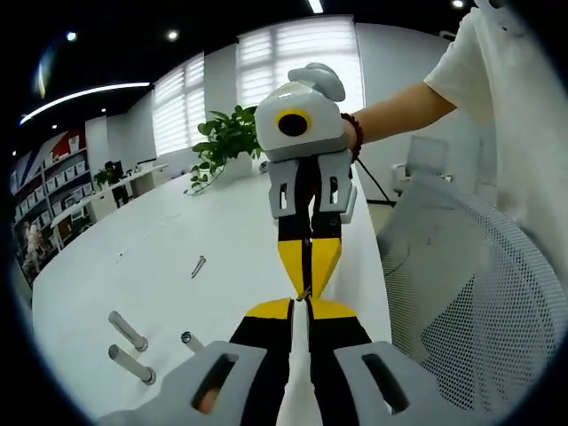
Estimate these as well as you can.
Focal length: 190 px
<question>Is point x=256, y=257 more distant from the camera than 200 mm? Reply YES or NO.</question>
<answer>YES</answer>
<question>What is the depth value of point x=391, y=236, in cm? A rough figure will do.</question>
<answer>32 cm</answer>
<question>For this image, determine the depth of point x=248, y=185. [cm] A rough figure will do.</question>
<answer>74 cm</answer>
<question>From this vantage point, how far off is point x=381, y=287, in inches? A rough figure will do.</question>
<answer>9 in</answer>
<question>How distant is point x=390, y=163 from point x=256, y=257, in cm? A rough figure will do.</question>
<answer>230 cm</answer>
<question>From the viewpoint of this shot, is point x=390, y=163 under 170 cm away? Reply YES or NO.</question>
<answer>NO</answer>
